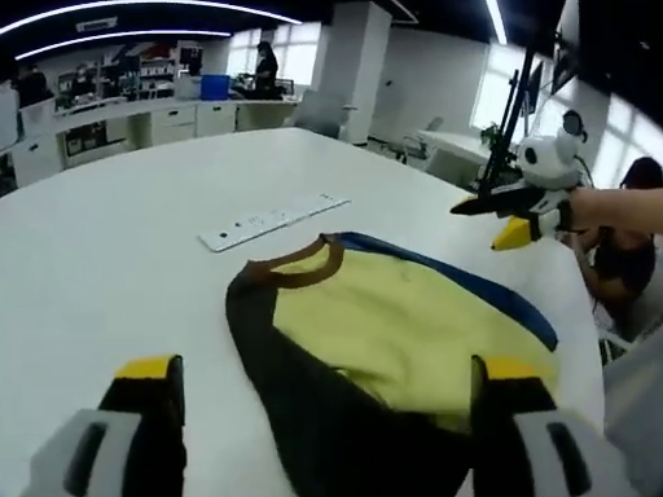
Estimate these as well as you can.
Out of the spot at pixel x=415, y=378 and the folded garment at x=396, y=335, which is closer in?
The spot at pixel x=415, y=378 is nearer the lens.
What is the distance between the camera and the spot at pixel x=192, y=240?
Close to 1.1 ft.
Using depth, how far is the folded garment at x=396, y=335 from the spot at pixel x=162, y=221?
Somewhere around 1.2 ft.
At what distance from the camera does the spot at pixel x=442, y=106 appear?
13.5 ft or so.
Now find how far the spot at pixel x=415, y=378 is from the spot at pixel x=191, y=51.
Just about 18.0 ft.
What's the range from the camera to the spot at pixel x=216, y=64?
The depth is 18.4 ft.
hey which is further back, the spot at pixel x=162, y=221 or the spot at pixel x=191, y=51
I think the spot at pixel x=191, y=51.
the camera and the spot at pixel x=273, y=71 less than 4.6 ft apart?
nope
